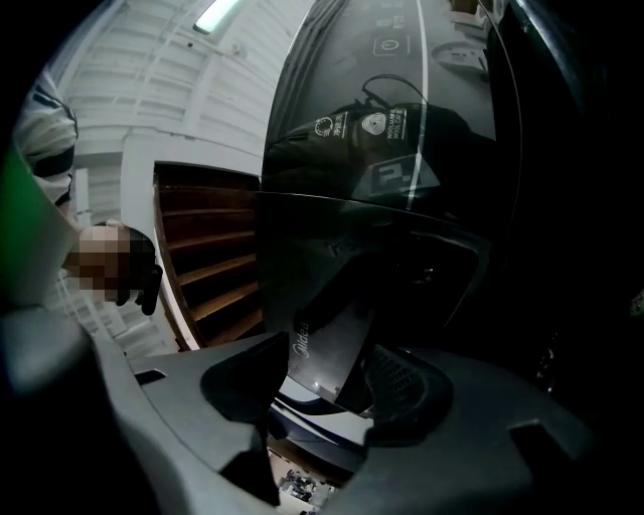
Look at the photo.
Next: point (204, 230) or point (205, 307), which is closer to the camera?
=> point (205, 307)
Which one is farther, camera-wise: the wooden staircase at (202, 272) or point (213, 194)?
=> point (213, 194)
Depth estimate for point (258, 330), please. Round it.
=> 1.4 m
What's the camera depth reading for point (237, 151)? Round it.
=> 1.4 m
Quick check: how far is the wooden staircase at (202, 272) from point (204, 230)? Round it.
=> 0.4 m
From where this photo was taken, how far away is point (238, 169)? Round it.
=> 1.5 m
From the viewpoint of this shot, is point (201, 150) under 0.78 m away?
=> no
